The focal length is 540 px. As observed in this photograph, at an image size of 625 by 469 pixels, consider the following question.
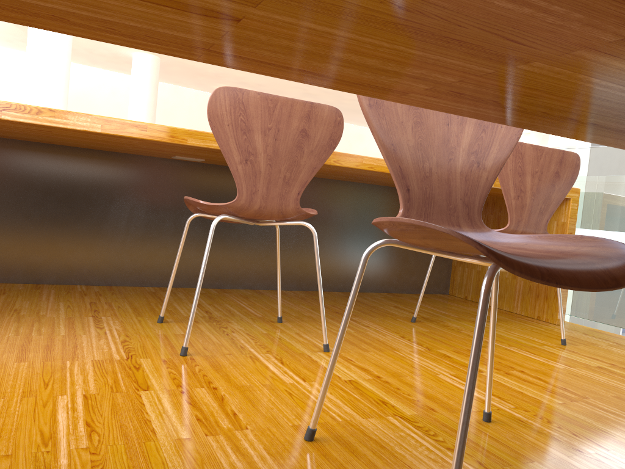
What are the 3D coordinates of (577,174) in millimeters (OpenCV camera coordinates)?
(952, -214, 1947)

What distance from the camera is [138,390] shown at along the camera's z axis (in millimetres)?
1107

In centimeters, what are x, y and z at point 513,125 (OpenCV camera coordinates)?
(30, -16, 81)

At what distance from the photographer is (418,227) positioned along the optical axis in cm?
74

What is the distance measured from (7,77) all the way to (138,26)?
10.4 m

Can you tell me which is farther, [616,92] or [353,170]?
[353,170]

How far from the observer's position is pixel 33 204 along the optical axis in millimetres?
2118

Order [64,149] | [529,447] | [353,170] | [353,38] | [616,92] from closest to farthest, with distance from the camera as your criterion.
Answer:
1. [353,38]
2. [616,92]
3. [529,447]
4. [353,170]
5. [64,149]

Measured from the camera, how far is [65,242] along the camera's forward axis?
218 cm

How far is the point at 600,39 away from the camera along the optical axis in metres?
0.42

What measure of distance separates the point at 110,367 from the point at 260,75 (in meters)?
8.50

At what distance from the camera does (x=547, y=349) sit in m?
1.88

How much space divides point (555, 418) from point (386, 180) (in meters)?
1.34

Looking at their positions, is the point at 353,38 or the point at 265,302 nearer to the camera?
the point at 353,38

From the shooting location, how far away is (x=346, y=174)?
88.4 inches

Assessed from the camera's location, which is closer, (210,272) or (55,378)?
(55,378)

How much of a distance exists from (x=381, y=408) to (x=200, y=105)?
403 inches

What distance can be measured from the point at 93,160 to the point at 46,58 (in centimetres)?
415

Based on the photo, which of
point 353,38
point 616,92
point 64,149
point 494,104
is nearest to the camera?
point 353,38

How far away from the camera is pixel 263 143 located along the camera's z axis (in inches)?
56.2

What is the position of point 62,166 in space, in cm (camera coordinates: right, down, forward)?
(-99, -27, 215)

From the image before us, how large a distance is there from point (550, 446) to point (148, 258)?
1760 millimetres

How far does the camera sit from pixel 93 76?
981cm
